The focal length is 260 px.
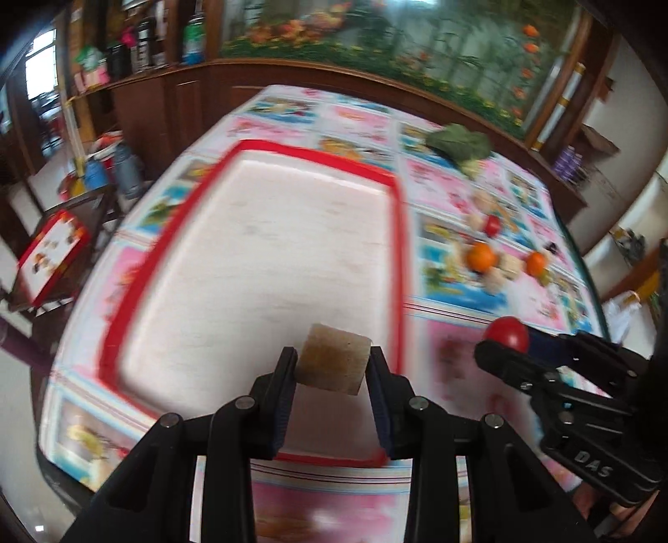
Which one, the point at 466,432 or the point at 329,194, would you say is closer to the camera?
the point at 466,432

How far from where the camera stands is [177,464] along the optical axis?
5.1 cm

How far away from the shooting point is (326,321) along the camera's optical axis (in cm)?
19.3

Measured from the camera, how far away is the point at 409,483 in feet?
0.450

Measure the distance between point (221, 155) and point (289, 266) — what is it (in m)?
0.197

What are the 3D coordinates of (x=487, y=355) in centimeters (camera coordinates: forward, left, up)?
(12.4, -9.0, -3.9)

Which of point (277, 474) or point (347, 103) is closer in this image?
point (277, 474)

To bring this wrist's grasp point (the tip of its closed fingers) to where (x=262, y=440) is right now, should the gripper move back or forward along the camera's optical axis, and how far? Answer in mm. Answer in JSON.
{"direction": "back", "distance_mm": 65}

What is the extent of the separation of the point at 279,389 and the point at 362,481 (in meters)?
0.110

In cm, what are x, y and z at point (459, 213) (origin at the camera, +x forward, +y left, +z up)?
(31.9, -18.3, 10.4)

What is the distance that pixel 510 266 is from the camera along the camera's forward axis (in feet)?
0.840

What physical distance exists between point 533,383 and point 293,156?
0.312m

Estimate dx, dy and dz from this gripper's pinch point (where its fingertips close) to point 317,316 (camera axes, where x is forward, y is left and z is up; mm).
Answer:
(63, 9, 13)

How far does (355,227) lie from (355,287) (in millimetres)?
72

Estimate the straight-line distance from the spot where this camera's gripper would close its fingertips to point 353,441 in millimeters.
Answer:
72

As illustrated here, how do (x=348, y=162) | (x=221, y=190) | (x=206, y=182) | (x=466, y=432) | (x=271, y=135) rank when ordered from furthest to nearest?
(x=271, y=135), (x=348, y=162), (x=221, y=190), (x=206, y=182), (x=466, y=432)

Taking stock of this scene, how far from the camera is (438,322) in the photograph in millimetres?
216

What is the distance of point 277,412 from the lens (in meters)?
0.079

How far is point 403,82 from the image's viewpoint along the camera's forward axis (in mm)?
897

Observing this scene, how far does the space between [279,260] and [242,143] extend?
167mm

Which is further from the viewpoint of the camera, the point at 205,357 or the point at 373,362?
the point at 205,357

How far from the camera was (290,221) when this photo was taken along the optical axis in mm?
240

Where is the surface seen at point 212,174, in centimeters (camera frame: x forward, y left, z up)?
(22.6, 12.1, 11.6)

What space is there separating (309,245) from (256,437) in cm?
18.2

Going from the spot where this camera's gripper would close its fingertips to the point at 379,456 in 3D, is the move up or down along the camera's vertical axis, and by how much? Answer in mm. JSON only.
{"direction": "down", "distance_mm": 75}

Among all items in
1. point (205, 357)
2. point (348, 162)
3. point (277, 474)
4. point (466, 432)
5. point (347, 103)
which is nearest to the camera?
point (466, 432)

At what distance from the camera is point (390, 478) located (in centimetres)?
13.9
